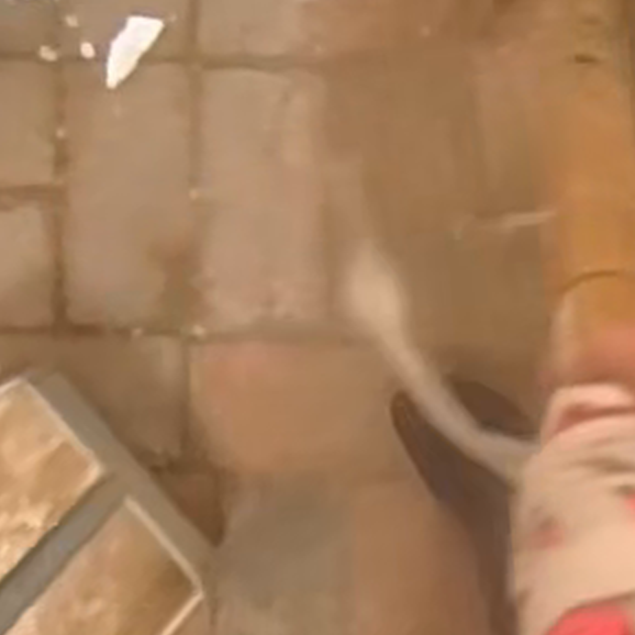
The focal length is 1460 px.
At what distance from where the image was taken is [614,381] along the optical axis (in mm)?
491

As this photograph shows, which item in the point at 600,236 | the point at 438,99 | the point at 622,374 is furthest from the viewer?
the point at 438,99

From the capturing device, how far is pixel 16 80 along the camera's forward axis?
1.264 meters

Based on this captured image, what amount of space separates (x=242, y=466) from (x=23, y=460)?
189mm

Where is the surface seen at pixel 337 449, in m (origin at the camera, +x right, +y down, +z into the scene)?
(0.018, 0.114, 1.274)

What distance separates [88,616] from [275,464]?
0.704 feet

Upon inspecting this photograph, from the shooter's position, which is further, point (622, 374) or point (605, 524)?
point (622, 374)

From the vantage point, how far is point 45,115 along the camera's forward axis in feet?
4.143

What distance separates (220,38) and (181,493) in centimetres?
39.6

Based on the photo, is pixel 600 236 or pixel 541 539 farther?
pixel 600 236

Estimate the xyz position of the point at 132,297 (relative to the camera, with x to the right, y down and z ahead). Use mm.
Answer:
(-158, -18, 1266)

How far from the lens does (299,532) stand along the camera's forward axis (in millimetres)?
1279

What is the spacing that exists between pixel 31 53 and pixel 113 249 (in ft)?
0.598

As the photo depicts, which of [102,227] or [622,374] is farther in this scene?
[102,227]

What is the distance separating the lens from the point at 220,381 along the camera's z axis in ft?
4.165

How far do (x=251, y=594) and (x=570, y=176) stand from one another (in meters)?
0.732

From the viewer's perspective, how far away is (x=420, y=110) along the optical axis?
123.9cm

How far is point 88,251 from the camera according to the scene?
49.95 inches

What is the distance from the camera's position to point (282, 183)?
126.4 centimetres

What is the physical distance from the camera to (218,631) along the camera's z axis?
1.290 m

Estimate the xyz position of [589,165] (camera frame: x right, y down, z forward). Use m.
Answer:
(0.122, -0.068, 0.643)

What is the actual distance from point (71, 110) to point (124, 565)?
15.70 inches

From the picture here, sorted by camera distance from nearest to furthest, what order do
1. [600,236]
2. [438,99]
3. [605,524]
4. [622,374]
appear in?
[605,524], [622,374], [600,236], [438,99]
